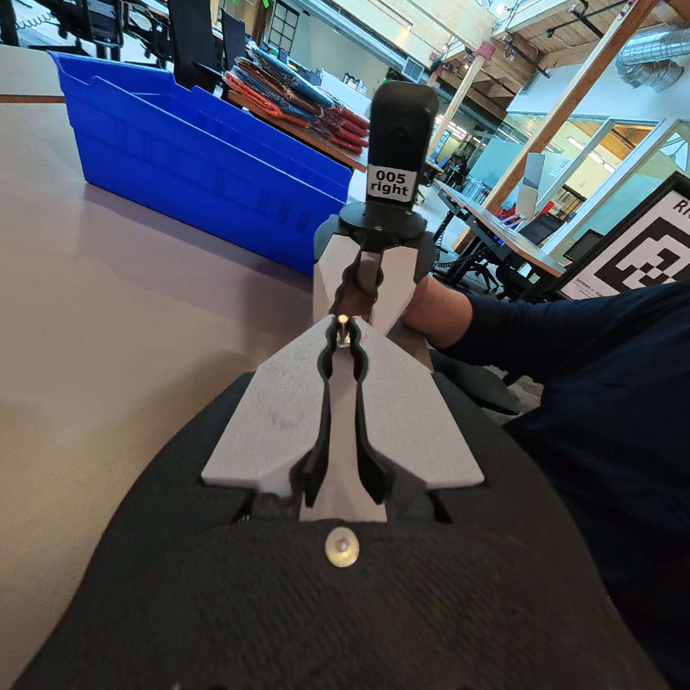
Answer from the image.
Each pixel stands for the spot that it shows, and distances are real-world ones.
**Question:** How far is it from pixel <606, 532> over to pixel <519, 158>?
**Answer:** About 4.647 m

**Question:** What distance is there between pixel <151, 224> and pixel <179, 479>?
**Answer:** About 0.335 m

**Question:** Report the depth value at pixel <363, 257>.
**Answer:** About 0.242 m

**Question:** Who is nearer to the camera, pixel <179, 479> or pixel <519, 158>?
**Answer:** Pixel <179, 479>

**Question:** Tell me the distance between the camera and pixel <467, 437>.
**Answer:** About 0.074 m

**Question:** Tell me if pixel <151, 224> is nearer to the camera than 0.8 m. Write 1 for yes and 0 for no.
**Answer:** 1

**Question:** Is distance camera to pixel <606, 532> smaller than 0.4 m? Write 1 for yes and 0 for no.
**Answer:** 1

